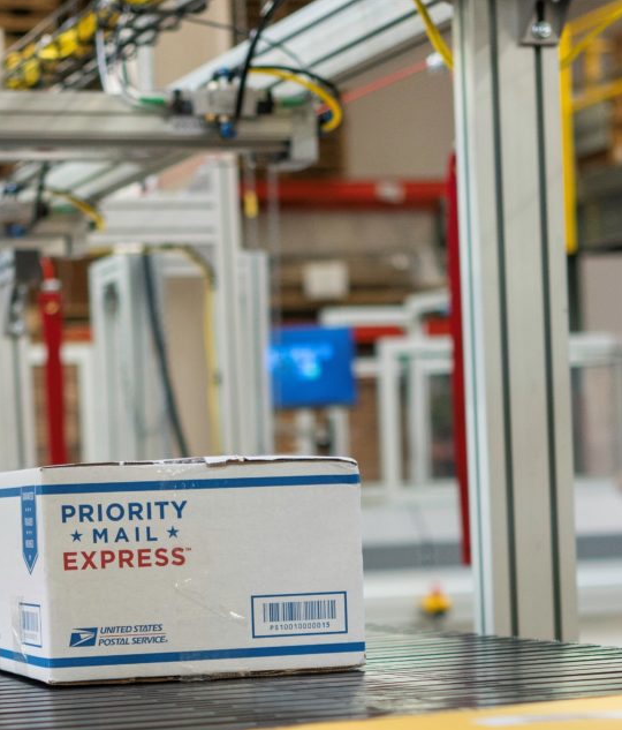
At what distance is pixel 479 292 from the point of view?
9.00 feet

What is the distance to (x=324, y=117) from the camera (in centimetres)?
358

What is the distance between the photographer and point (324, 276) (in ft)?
39.8

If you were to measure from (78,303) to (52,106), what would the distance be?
8.39 m

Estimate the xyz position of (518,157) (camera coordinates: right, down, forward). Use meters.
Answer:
(0.34, -0.34, 2.76)

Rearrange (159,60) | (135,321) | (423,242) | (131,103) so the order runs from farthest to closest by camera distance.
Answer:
1. (423,242)
2. (135,321)
3. (159,60)
4. (131,103)

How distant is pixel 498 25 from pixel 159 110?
3.12 feet

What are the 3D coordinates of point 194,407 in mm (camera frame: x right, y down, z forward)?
(-445, 162, 6348)

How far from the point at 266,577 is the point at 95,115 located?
191 cm

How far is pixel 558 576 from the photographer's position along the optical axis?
277 cm

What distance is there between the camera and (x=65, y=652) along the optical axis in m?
1.70

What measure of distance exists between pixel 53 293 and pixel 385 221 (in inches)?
300

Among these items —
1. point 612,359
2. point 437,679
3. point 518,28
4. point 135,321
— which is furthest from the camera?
point 612,359

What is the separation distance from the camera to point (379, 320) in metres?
9.35

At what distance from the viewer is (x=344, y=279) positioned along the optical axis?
483 inches

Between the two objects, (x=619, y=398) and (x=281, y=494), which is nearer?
(x=281, y=494)

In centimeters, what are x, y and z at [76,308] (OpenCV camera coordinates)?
(-164, -40, 1169)

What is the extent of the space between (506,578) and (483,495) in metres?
0.14

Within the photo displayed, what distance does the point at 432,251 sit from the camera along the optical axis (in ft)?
40.8

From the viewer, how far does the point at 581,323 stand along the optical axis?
500 inches

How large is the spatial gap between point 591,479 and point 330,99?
4681 millimetres

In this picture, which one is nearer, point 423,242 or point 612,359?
point 612,359

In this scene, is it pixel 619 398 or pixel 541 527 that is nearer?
pixel 541 527
